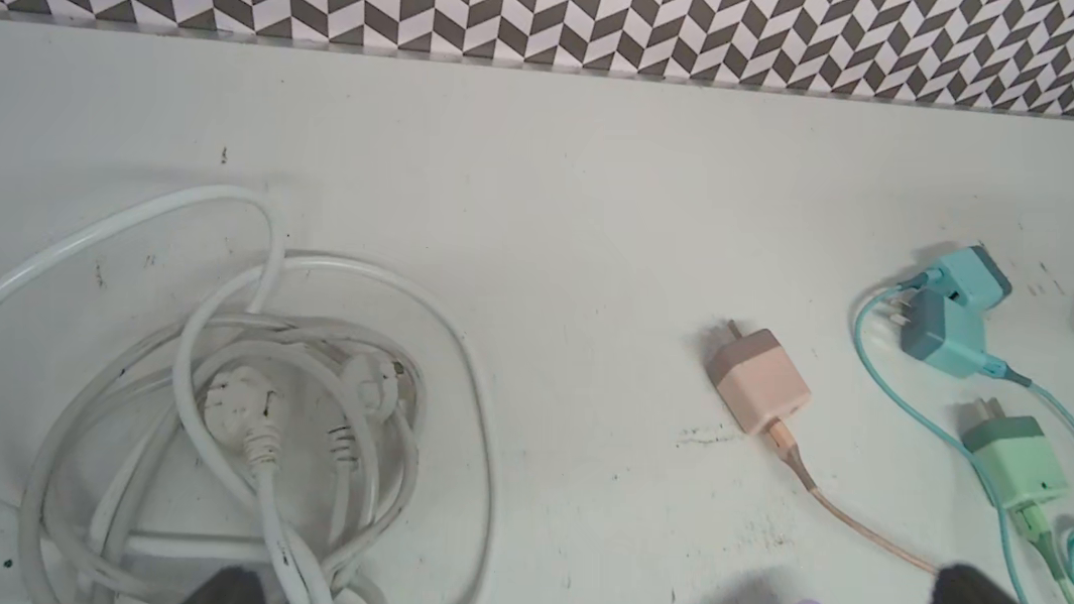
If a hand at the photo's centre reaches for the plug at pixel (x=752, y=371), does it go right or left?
right
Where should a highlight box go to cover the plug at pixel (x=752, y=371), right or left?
right
